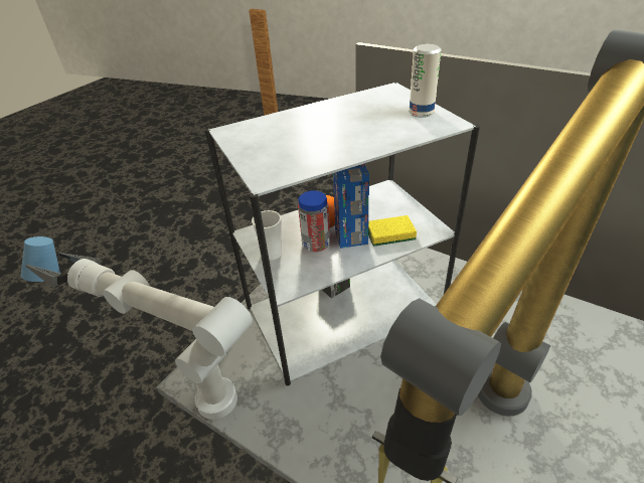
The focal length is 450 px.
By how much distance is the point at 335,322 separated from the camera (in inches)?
49.01

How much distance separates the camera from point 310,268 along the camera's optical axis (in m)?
1.01

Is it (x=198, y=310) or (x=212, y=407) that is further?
(x=212, y=407)

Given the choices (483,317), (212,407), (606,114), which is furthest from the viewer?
(212,407)

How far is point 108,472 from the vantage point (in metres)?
1.73

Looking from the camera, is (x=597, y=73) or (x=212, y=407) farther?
(x=212, y=407)

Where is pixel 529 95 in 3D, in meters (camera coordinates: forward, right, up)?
(1.242, 0.576, 0.406)

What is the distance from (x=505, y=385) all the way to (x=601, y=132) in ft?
2.04

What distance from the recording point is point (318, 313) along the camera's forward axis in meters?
1.27

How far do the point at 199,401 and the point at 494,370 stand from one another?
678 millimetres

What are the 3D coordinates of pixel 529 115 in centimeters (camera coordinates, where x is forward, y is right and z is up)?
(127.2, 59.0, 35.8)

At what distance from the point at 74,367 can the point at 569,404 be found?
6.724ft

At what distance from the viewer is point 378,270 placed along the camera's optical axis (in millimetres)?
1395

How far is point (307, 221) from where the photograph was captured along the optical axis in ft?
3.26

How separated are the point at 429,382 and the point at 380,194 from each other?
0.81 m

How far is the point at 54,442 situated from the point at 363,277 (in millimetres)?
1484

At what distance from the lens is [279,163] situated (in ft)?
2.71

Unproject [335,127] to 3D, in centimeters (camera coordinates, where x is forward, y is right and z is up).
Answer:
(92.9, 2.8, 23.7)

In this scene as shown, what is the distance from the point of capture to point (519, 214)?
532 millimetres

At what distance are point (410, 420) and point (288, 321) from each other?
0.77 meters

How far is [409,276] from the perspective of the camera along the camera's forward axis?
1.37 meters

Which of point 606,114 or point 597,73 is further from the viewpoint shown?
point 597,73

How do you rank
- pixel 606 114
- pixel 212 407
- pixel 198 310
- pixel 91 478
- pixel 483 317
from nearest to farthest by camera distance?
pixel 483 317 < pixel 606 114 < pixel 198 310 < pixel 212 407 < pixel 91 478
